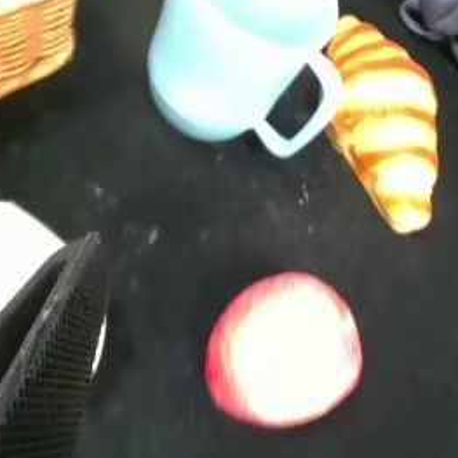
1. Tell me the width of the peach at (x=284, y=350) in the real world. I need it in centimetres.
roughly 7.4cm
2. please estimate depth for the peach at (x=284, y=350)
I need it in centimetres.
Roughly 23.4cm from the viewpoint.
